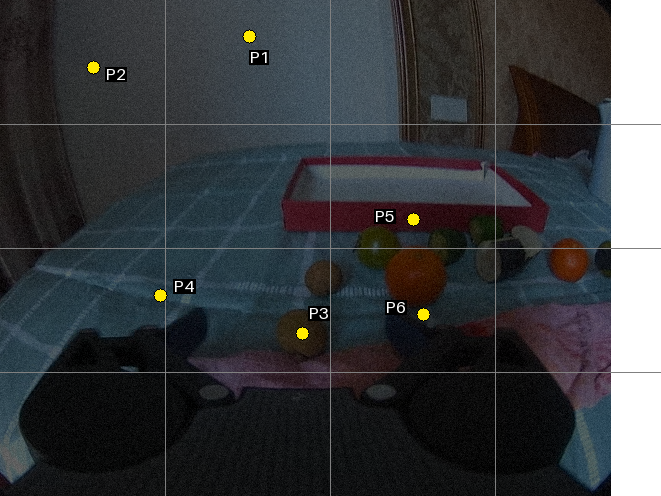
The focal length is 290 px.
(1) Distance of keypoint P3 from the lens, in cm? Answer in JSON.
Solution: {"answer_cm": 14.8}
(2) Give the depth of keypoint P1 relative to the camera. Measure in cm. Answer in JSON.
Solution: {"answer_cm": 74.6}
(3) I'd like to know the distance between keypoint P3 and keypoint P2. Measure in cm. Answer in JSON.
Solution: {"answer_cm": 112.7}
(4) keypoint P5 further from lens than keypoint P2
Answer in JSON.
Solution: {"answer": false}
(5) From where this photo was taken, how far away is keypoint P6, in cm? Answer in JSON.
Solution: {"answer_cm": 17.6}
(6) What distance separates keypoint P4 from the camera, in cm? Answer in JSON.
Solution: {"answer_cm": 21.7}
